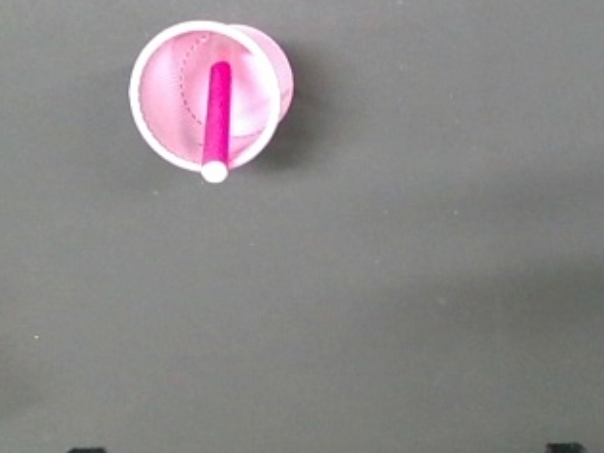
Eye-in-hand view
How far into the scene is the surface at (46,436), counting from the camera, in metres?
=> That's 0.641 metres.
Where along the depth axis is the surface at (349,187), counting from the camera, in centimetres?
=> Somewhere near 55.5 centimetres.
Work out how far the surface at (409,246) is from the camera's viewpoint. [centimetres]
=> Roughly 56.2 centimetres.
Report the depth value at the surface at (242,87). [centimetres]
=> Roughly 53.3 centimetres.
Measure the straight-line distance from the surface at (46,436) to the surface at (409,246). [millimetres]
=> 341 millimetres
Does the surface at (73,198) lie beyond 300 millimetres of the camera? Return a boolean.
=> true
